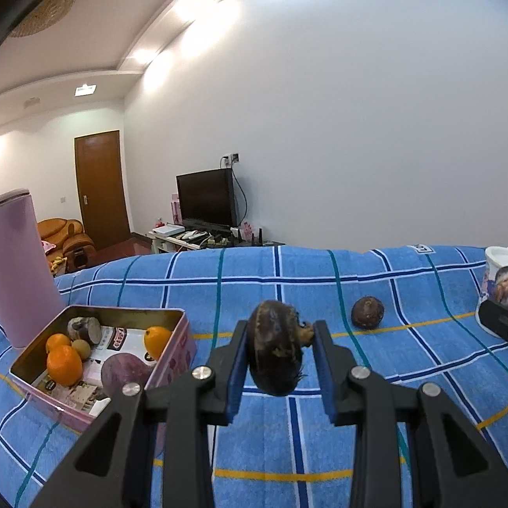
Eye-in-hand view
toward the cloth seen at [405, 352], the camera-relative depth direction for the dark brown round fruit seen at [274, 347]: farther
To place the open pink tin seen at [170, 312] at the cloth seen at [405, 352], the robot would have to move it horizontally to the right in the image.
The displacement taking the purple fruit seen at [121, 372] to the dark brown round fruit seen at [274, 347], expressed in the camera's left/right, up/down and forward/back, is 12 cm to the right, 5 cm up and 5 cm back.
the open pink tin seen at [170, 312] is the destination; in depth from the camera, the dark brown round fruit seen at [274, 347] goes farther
